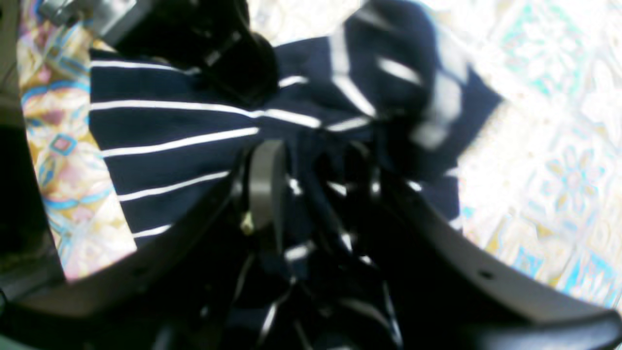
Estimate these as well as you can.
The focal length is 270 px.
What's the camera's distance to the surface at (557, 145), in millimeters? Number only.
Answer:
226
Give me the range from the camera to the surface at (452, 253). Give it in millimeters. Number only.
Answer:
59
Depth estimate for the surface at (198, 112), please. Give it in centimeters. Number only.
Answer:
17.5
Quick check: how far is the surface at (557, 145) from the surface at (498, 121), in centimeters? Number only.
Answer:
6.1
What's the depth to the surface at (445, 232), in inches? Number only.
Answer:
2.6
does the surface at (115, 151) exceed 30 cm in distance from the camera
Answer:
no
